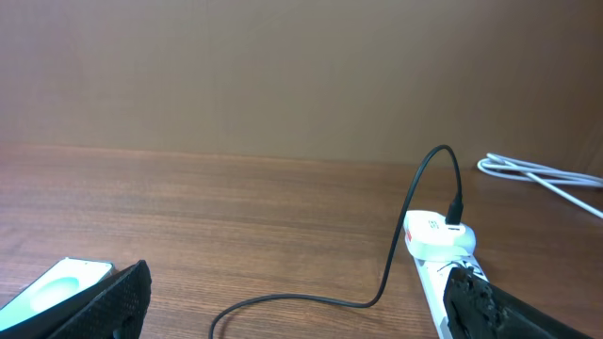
- Where does the phone sit laterally compared with the fingertips? Use inches.
- Left: 9.7 inches.
- How far ahead of the fingertips is the phone, measured along the gripper's pointing direction? Use inches.
- 7.0 inches.
